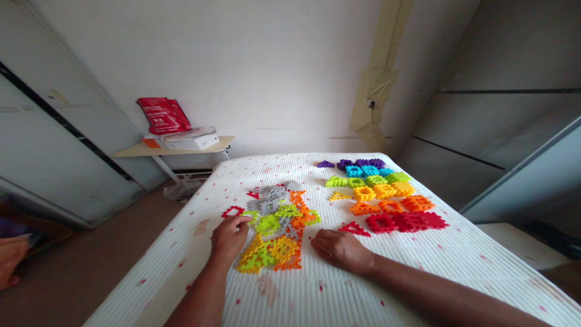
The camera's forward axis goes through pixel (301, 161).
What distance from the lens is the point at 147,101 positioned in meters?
1.016

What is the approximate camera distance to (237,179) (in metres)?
0.590

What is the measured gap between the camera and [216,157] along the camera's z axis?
4.885 ft

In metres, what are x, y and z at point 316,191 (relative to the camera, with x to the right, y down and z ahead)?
(0.054, 0.142, 0.505)

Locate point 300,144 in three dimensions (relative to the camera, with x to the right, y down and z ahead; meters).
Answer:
(-0.017, -0.237, 1.517)

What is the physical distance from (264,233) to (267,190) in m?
0.185

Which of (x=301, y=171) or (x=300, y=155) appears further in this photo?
(x=300, y=155)

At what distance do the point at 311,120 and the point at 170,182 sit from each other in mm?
1731

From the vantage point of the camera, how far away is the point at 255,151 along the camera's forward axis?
5.247 feet

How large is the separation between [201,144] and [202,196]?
78.1 cm

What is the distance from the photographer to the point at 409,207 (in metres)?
0.405

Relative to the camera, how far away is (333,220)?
39.4 centimetres

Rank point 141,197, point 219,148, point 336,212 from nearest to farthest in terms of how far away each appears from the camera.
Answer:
point 336,212
point 219,148
point 141,197

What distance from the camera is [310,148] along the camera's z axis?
4.933 feet

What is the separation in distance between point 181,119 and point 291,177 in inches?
47.73

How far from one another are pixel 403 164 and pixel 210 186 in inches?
60.09

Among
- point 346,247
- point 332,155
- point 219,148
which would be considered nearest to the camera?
point 346,247

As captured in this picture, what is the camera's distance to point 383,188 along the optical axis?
1.465ft

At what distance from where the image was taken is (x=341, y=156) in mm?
733

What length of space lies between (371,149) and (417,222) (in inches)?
49.41

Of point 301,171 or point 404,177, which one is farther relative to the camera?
point 301,171

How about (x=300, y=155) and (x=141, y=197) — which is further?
(x=141, y=197)

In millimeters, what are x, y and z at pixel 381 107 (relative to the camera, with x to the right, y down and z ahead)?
(671, -602, 1198)
